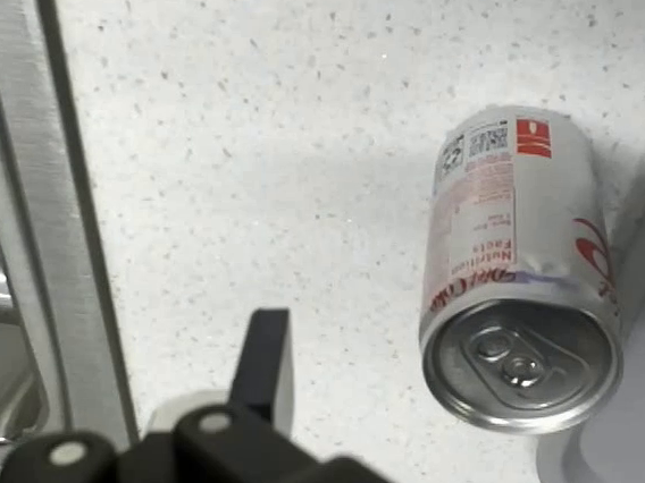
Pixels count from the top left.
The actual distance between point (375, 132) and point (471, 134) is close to 0.042 metres.
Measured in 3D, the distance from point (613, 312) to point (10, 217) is 0.258 metres.
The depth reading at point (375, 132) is 0.307 metres.
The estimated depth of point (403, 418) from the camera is 0.396 metres.
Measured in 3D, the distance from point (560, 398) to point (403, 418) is 0.177 metres.
